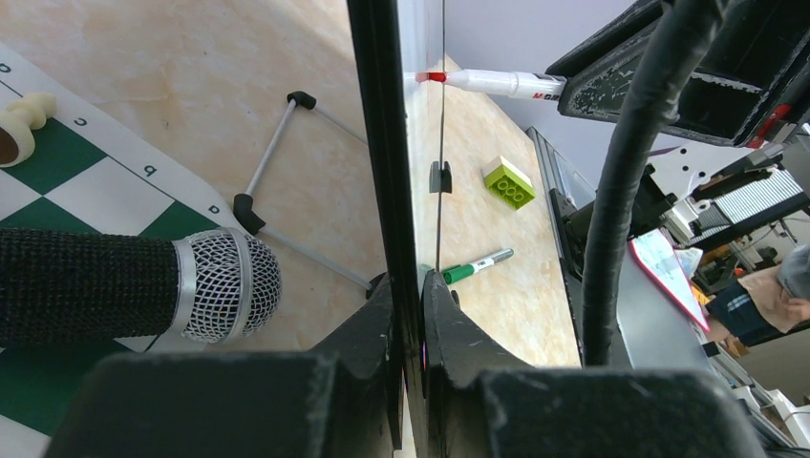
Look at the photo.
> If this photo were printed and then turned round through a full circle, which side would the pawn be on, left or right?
Left
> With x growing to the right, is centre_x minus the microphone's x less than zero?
No
